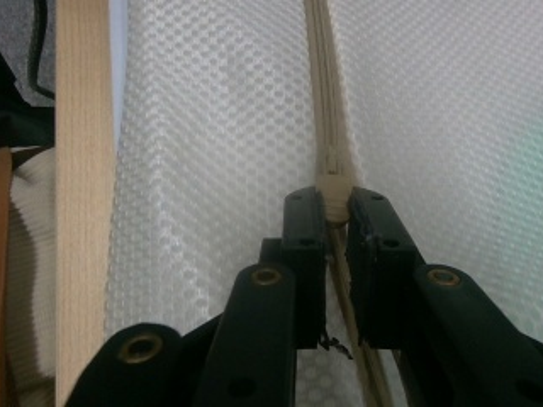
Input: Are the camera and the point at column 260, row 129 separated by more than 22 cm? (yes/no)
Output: No
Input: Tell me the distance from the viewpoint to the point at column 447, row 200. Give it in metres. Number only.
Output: 0.133
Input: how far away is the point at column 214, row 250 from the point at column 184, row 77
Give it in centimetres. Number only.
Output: 6.7
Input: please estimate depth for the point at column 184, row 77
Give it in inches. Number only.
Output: 5.5
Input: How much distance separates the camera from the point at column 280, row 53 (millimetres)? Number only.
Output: 144
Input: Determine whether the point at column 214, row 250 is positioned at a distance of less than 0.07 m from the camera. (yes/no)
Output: No
